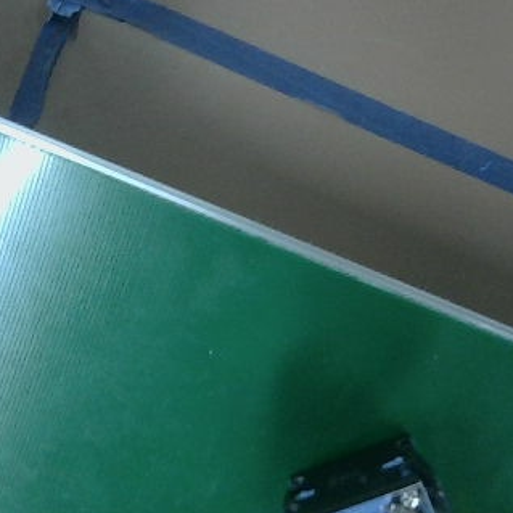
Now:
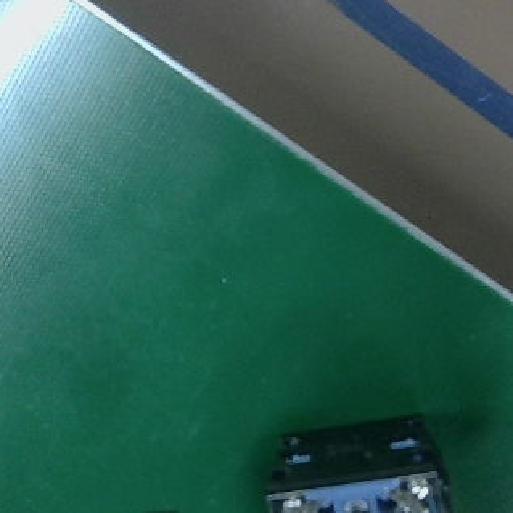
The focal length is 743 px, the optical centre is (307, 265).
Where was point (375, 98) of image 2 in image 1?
[389, 187]
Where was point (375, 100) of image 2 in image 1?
[389, 188]
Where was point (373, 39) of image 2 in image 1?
[376, 136]
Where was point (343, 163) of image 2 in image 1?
[372, 249]
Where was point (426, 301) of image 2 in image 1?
[479, 373]
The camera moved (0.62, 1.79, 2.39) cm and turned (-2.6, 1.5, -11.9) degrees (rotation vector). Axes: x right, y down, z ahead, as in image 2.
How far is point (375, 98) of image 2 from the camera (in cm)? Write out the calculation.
Same point in image 1: (389, 187)
Lens distortion: small
Corrected for the turn = (389, 187) rotated by (2.6, -1.5, 11.9) degrees = (388, 170)
Parallax in y = 170 - 98 = 72 px
Pixels from centre = 170 - 265 = -95 px
Depth = (focal length × move down - pixels from centre × move ahead) / parallax = (743 × 1.79 - (-95) × 2.39) / 72 = (1329.97 - (-227.05)) / 72 = 1557.02 / 72 = 21.6 cm
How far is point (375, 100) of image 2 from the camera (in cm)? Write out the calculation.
Same point in image 1: (389, 188)
Lens distortion: small
Corrected for the turn = (389, 188) rotated by (2.6, -1.5, 11.9) degrees = (388, 171)
Parallax in y = 171 - 100 = 71 px
Pixels from centre = 171 - 265 = -94 px
Depth = (focal length × move down - pixels from centre × move ahead) / parallax = (743 × 1.79 - (-94) × 2.39) / 71 = (1329.97 - (-224.66)) / 71 = 1554.63 / 71 = 21.9 cm
